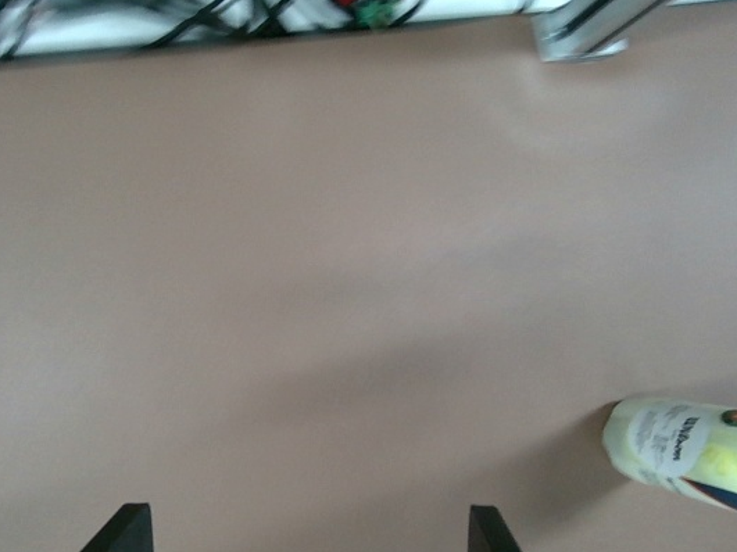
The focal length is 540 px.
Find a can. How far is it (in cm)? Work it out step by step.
Position in the image: (698, 455)
Edges: (690, 496), (705, 404)
Apparent size = sqrt((705 - 690)^2 + (496 - 404)^2) = 93 px
Physical size ≈ 7.0 cm
Distance from the camera = focal length * physical size / apparent size = 540 * 7.0 / 93 = 40.6 cm
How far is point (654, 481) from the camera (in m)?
0.437
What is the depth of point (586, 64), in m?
0.482
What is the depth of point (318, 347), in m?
0.416
